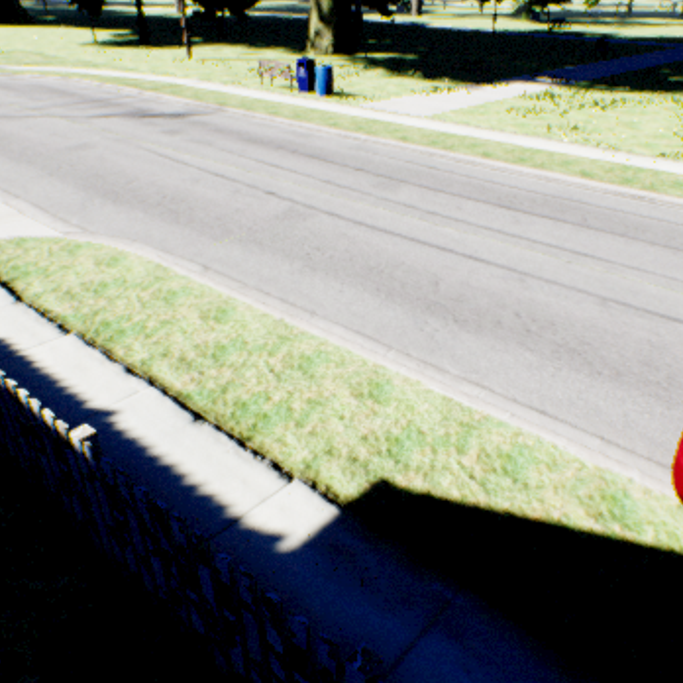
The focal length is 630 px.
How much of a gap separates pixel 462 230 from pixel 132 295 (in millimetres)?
5784

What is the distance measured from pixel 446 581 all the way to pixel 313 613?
1.00 metres

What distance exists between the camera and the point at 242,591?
333cm

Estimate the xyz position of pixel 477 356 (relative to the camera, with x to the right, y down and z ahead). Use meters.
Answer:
(1.68, 0.18, 7.55)

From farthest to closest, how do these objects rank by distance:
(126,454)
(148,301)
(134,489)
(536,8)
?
1. (536,8)
2. (148,301)
3. (126,454)
4. (134,489)

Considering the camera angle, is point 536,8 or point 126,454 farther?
point 536,8

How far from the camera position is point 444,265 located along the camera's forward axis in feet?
32.5

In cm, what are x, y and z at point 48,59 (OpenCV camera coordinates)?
(-1476, -1427, 3313)

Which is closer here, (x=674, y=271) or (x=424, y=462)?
(x=424, y=462)

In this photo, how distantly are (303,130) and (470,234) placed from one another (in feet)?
31.4

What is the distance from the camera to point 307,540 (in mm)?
4981

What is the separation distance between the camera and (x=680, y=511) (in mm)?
5089

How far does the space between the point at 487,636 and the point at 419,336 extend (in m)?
4.33

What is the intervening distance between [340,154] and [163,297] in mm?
8959

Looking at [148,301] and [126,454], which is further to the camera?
[148,301]

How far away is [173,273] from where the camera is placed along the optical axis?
31.3 ft

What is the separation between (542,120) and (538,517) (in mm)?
18150

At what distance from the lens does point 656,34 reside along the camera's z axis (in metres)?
54.6

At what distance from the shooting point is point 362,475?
220 inches

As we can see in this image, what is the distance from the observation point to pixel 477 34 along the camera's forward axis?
52.4 m

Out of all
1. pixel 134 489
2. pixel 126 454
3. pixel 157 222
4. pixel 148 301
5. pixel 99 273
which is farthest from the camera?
pixel 157 222

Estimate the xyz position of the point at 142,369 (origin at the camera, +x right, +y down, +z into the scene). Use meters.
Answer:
(-2.21, 0.32, 7.23)

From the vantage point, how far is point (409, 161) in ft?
51.4
